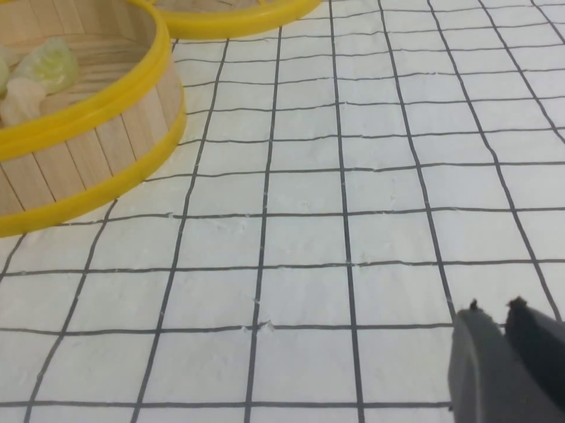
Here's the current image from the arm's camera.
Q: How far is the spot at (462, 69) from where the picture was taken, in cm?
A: 42.7 centimeters.
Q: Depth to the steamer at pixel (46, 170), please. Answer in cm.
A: 30.8 centimeters.
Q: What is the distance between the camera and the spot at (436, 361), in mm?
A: 242 millimeters.
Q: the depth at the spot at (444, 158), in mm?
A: 349 millimeters.
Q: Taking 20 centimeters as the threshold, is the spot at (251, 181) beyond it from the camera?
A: Yep.
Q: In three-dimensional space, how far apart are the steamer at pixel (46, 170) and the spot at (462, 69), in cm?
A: 31.5 centimeters.
